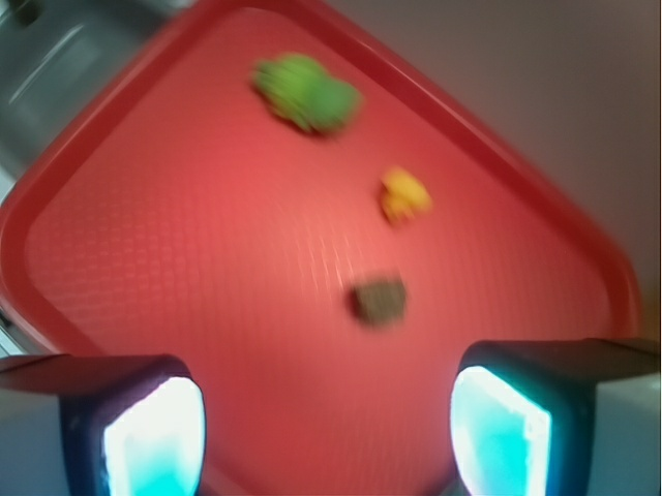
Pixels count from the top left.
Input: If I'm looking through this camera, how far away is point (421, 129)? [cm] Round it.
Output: 28
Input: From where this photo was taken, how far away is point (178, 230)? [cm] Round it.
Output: 24
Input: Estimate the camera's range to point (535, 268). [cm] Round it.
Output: 28
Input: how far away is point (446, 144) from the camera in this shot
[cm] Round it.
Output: 28
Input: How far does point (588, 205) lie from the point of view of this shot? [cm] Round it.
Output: 29
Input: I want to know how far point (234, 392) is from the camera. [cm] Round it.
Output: 23
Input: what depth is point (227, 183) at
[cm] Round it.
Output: 25
